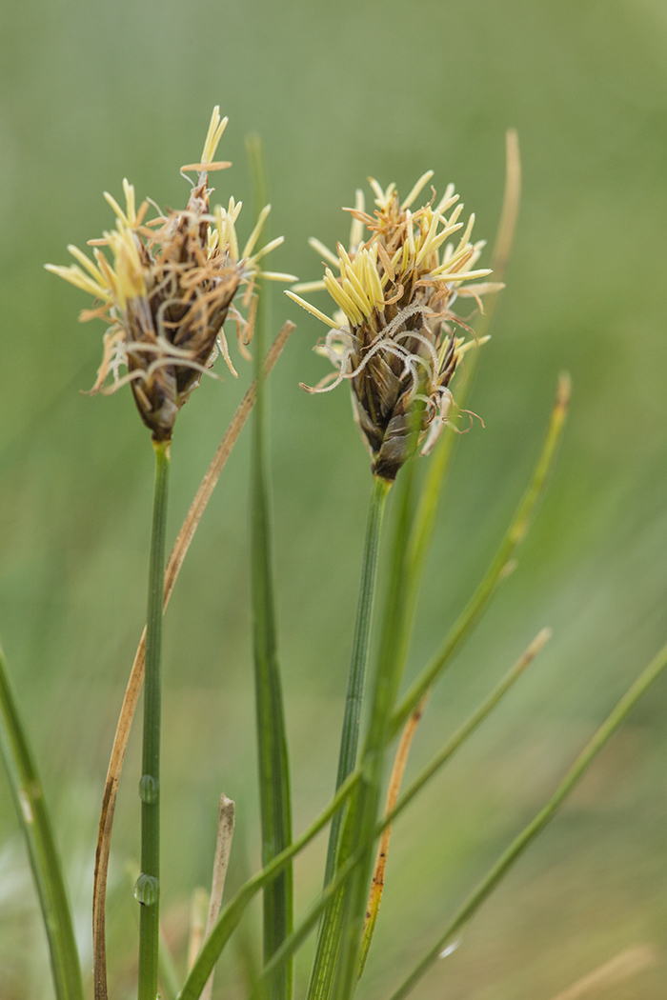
<question>How long is the flower spike @ (397,317) from one end to the other?</question>
<answer>1.5 cm</answer>
<question>Give the 3D distance separating the crossing grass blade @ (497,563) and the flower spike @ (397,317).</question>
<answer>1.3 cm</answer>
